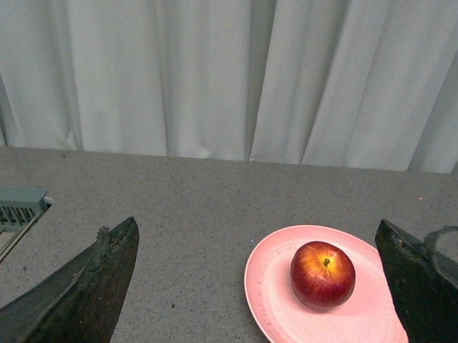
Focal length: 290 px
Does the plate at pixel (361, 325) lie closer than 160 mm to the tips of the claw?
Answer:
nope
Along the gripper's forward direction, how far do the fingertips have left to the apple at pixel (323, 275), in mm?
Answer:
It's 154 mm.
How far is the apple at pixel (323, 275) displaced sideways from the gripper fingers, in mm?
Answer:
About 103 mm right, I think.
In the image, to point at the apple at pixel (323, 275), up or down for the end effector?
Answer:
Down.
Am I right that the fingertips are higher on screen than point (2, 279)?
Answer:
Yep.
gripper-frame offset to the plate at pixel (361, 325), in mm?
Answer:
Go 157 mm right, 274 mm down and 135 mm forward.
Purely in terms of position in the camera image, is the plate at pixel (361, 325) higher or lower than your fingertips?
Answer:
In the camera image, the plate at pixel (361, 325) appears lower than the fingertips.
